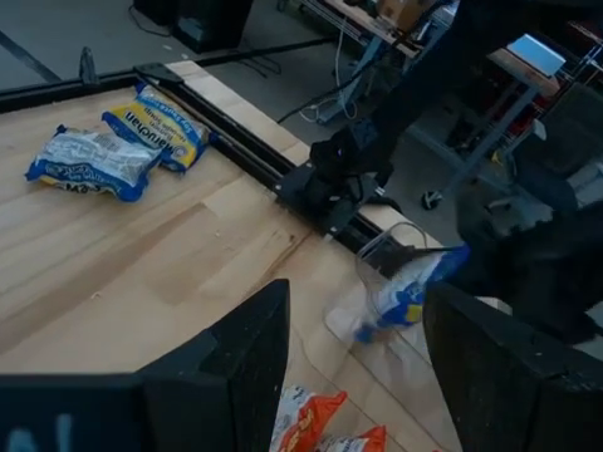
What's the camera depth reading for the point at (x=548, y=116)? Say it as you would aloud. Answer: three hundred twenty-two centimetres
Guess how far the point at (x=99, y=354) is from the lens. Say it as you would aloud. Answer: thirty-eight centimetres
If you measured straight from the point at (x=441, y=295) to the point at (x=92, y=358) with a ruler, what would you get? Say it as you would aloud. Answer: thirty-seven centimetres
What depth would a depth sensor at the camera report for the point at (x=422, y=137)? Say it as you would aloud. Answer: three hundred six centimetres
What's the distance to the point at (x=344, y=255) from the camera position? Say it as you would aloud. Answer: sixty-three centimetres
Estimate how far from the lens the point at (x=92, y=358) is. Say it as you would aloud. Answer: thirty-eight centimetres
